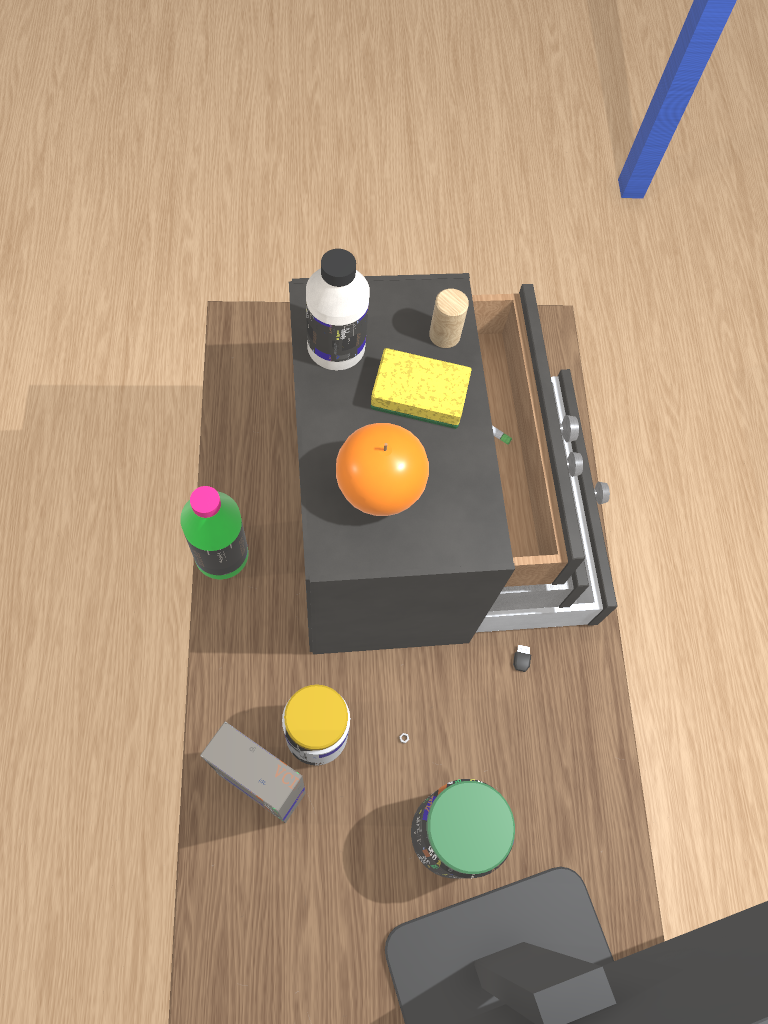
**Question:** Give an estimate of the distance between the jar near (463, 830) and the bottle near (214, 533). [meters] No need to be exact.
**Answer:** ~0.4 m

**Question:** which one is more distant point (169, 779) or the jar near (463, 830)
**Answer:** point (169, 779)

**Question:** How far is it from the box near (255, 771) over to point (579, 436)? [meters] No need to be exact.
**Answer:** ~0.5 m

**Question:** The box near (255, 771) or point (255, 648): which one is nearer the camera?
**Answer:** the box near (255, 771)

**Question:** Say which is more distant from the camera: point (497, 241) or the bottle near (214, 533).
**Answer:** point (497, 241)

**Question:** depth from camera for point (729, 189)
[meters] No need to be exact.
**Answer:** ~2.2 m

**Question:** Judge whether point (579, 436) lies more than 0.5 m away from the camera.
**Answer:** yes

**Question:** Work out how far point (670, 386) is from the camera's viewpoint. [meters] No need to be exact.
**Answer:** ~2.0 m

